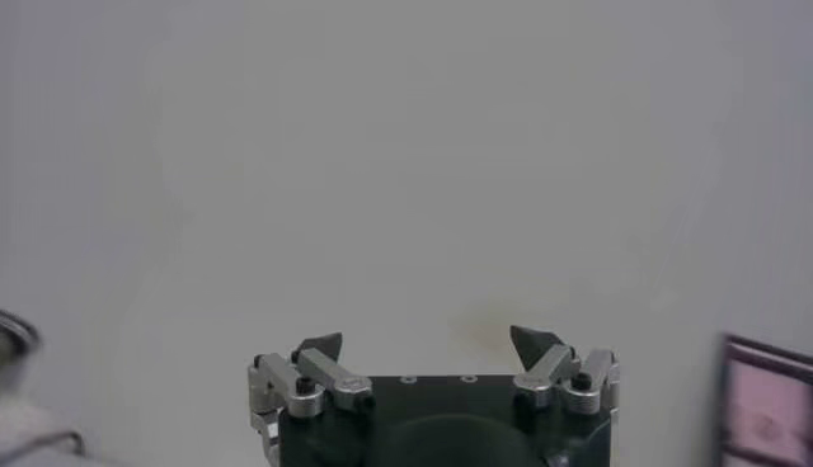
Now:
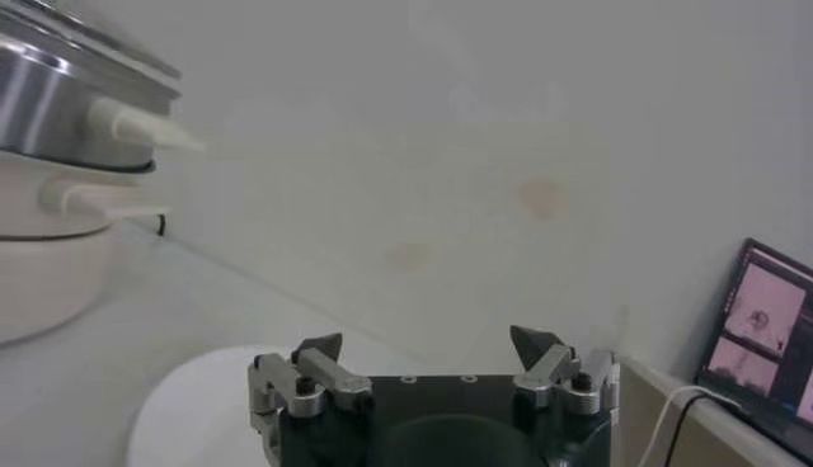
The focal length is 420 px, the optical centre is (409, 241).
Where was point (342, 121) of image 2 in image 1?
[269, 287]
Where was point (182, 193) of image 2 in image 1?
[104, 393]
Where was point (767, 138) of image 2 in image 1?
[712, 227]
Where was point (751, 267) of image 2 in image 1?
[741, 367]
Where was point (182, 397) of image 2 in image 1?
out of view
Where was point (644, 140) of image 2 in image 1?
[587, 251]
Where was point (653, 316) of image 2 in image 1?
[647, 440]
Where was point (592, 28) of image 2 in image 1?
[507, 152]
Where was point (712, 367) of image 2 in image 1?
out of view
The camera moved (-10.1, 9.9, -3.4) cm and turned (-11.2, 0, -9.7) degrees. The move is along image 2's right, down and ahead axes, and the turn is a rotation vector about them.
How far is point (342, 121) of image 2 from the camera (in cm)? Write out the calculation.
In image 1: (269, 287)
Lens distortion: small
Corrected for the turn = (269, 287) rotated by (11.2, 0, 9.7) degrees = (270, 181)
Disparity in x = 270 - 342 = -72 px
Pixels from centre = 270 - 409 = -139 px
Depth = (focal length × move right - pixels from centre × move ahead) / disparity = (420 × (-10.1) - (-139) × (-3.4)) / (-72) = (-4242 - 472.6) / (-72) = -4714.6 / (-72) = 65.5 cm
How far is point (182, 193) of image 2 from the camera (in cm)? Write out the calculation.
In image 1: (104, 393)
Lens distortion: small
Corrected for the turn = (104, 393) rotated by (11.2, 0, 9.7) degrees = (102, 255)
Disparity in x = 102 - 182 = -80 px
Pixels from centre = 102 - 409 = -307 px
Depth = (focal length × move right - pixels from centre × move ahead) / disparity = (420 × (-10.1) - (-307) × (-3.4)) / (-80) = (-4242 - 1043.8) / (-80) = -5285.8 / (-80) = 66.1 cm
